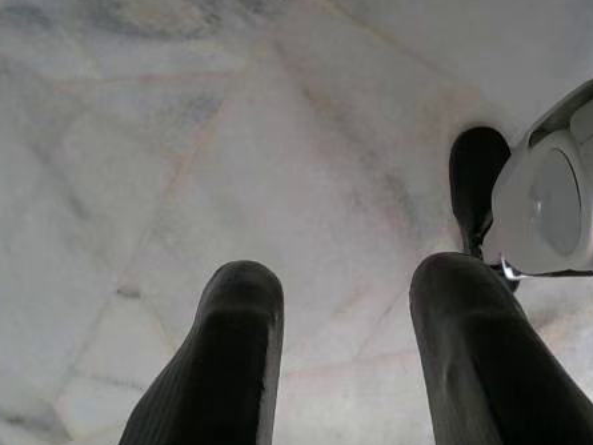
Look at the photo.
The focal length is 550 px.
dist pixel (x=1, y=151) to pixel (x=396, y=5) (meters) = 0.52
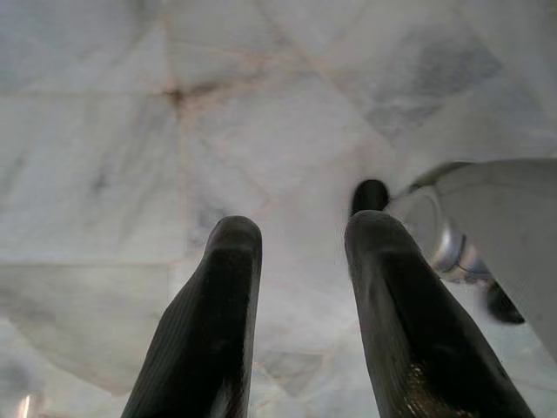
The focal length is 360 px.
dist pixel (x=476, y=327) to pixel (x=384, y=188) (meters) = 0.60
